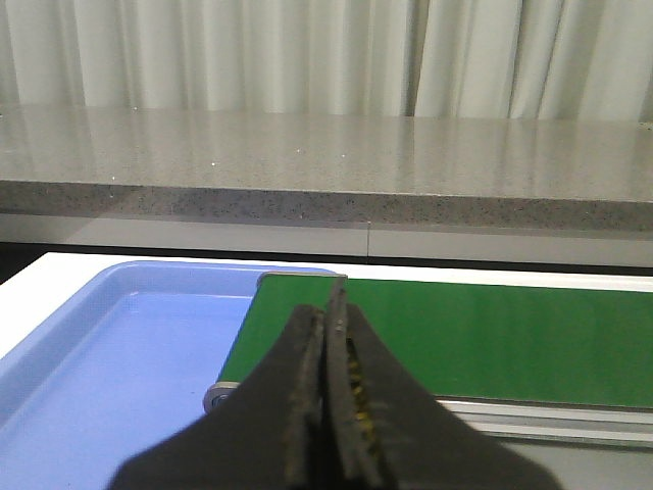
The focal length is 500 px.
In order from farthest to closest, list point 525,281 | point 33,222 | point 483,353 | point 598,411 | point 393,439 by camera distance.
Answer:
point 33,222 → point 525,281 → point 483,353 → point 598,411 → point 393,439

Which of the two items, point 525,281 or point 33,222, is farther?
point 33,222

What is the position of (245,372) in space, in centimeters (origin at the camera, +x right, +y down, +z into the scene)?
(-5.2, 9.6, 32.1)

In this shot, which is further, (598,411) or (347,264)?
(347,264)

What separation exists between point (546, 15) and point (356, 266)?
0.81m

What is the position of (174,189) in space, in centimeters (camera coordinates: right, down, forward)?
(-18.6, -4.0, 61.4)

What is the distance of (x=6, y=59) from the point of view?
1166 mm

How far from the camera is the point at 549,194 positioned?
0.60 m

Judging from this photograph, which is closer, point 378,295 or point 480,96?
point 378,295

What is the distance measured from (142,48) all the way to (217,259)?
0.73 metres

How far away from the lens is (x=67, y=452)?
0.34 meters

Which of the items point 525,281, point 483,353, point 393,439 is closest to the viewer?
point 393,439

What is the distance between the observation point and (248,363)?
329mm

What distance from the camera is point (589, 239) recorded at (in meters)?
0.61

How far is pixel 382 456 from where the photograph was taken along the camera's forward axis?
6.2 centimetres

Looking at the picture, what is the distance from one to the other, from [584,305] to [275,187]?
360mm

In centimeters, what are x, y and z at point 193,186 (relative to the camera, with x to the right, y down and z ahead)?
(-16.5, -4.4, 61.7)

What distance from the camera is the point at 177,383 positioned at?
409mm

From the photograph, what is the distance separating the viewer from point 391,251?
2.100 ft

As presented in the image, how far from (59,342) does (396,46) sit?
0.95 meters

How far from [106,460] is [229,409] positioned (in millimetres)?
321

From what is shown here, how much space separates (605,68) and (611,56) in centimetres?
2.8

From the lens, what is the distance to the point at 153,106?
47.27 inches
